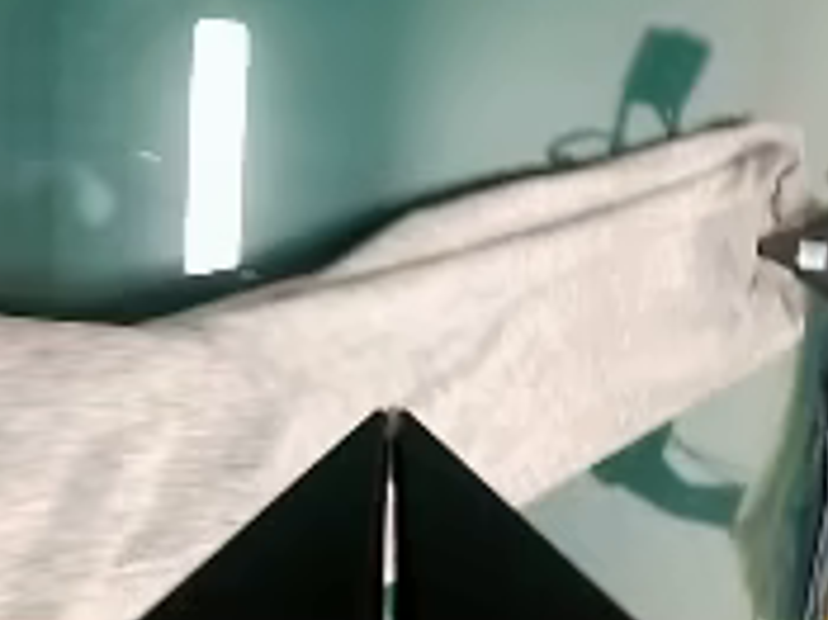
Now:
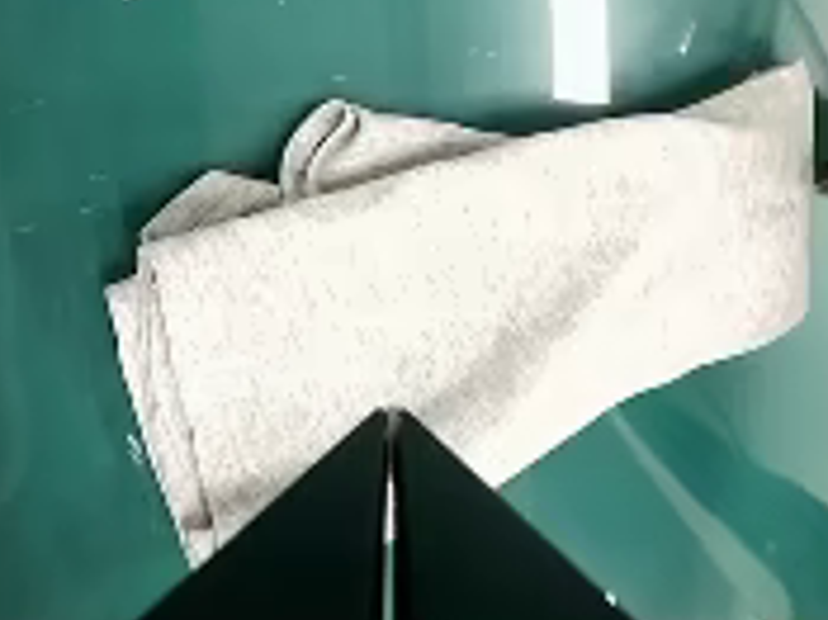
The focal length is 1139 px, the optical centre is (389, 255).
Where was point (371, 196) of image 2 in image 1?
[201, 322]
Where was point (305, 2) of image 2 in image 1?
[123, 44]
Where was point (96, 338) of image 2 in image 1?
out of view
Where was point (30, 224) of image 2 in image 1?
out of view
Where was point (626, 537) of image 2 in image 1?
out of view
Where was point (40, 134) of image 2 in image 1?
out of view
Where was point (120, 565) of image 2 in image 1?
out of view
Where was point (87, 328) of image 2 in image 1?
out of view
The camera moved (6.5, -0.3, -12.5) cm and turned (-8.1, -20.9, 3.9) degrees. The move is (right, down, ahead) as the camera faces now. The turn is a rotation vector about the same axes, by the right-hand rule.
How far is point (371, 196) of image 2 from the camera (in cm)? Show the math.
Same point in image 1: (201, 322)
Lens distortion: small
With the camera's turn undone = (201, 322) rotated by (8.1, 20.9, -3.9) degrees = (621, 157)
Parallax in x = 621 - 371 = 250 px
Pixels from centre = 621 - 389 = 232 px
Depth = (focal length × move right - pixels from centre × move ahead) / parallax = (1139 × 6.5 - 232 × (-12.5)) / 250 = (7403.5 - (-2900)) / 250 = 10303.5 / 250 = 41.2 cm
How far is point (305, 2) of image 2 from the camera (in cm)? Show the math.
Same point in image 1: (123, 44)
Lens distortion: small
With the camera's turn undone = (123, 44) rotated by (8.1, 20.9, -3.9) degrees = (523, -119)
Parallax in x = 523 - 305 = 218 px
Pixels from centre = 523 - 389 = 134 px
Depth = (focal length × move right - pixels from centre × move ahead) / parallax = (1139 × 6.5 - 134 × (-12.5)) / 218 = (7403.5 - (-1675)) / 218 = 9078.5 / 218 = 41.6 cm
